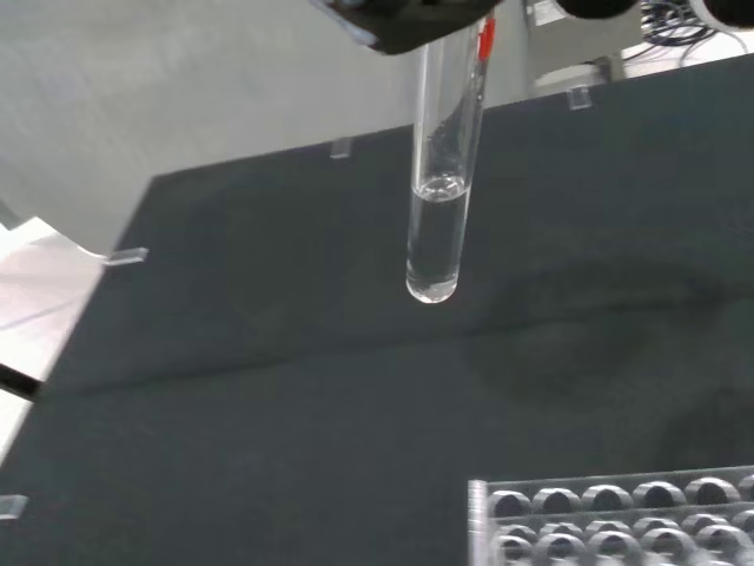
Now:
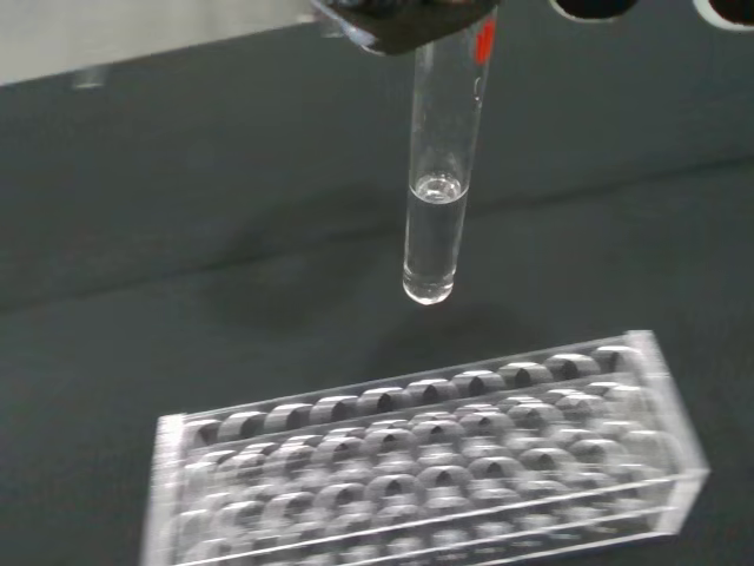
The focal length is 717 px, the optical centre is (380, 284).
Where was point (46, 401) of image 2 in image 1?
[329, 452]
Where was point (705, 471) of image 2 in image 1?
out of view
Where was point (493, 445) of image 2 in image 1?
out of view
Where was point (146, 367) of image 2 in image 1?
[423, 427]
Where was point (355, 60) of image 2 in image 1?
[614, 132]
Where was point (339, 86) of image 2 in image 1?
[600, 157]
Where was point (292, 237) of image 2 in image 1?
[563, 307]
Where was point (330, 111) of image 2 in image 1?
[592, 182]
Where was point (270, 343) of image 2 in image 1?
[549, 416]
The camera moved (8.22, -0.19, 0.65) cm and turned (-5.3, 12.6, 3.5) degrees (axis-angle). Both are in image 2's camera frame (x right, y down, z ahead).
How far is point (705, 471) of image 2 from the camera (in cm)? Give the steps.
Match in image 1: out of view, so can't triangulate
Estimated depth ~ 38.6 cm
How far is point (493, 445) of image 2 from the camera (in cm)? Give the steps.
Match in image 1: out of view, so can't triangulate
Estimated depth ~ 41.4 cm
